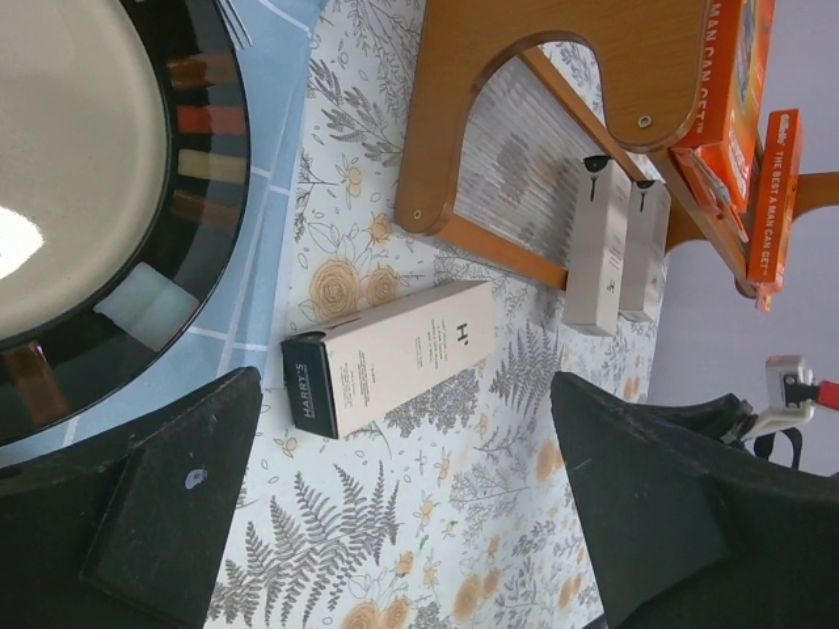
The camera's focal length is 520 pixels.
Check the length of the white box @ [595, 265].
1. 93 mm
2. 168 mm

2

How far is the floral cloth @ [426, 520] located from the white box @ [595, 265]?
1. 163 mm
2. 275 mm

2

Distance of the blue cloth @ [234, 333] from the lens?
1. 170 mm
2. 118 mm
3. 246 mm

3

What's the depth of the floral cloth @ [426, 520] in this frame?
1. 98 mm
2. 405 mm
3. 199 mm

2

